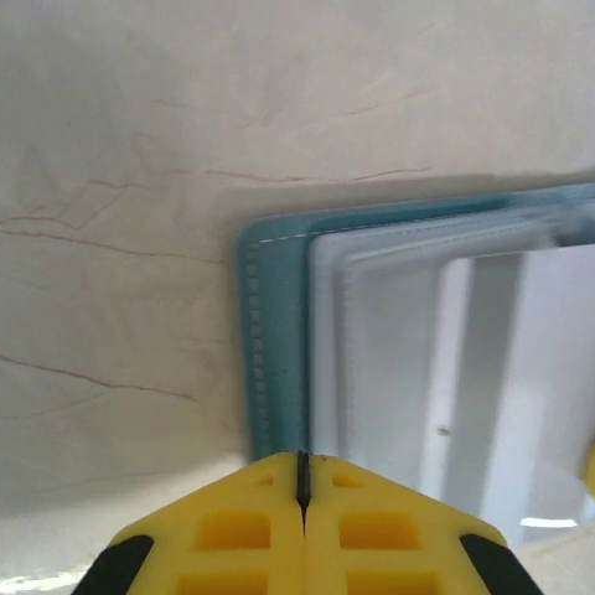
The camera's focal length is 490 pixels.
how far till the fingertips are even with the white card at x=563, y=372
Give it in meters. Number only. 0.030
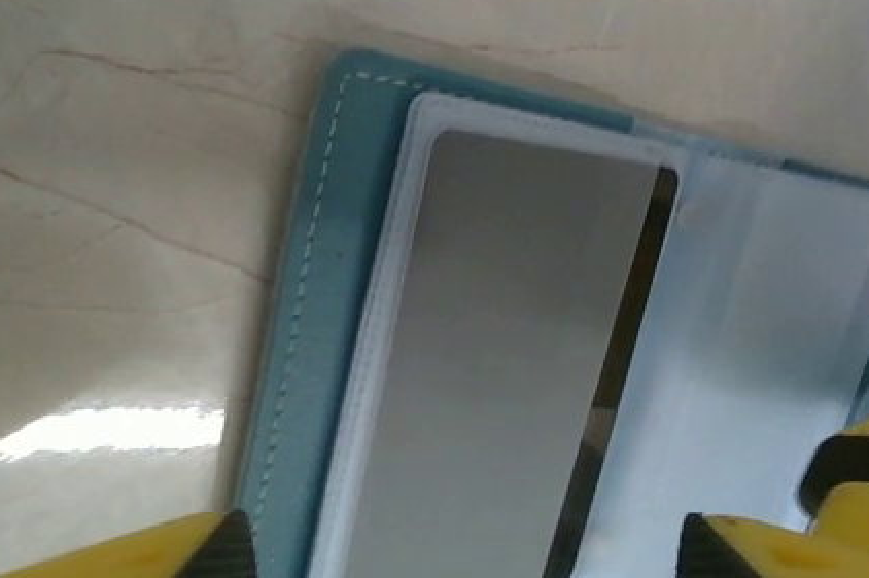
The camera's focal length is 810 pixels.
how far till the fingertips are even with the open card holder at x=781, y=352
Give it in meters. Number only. 0.080
